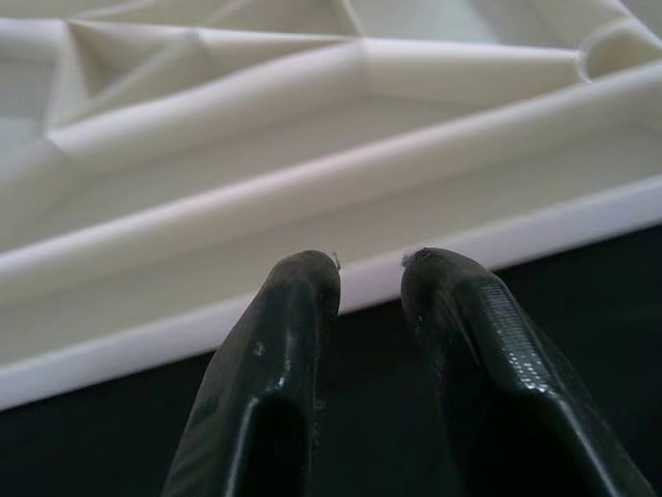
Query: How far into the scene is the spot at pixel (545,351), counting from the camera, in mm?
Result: Around 59mm
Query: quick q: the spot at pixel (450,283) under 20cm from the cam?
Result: Yes
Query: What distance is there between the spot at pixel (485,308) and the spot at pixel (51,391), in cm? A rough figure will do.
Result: Around 18cm
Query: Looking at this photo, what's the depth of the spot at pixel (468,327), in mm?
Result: Around 64mm
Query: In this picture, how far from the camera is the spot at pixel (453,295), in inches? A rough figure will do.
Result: Around 3in
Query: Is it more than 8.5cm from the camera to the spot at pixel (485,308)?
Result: No
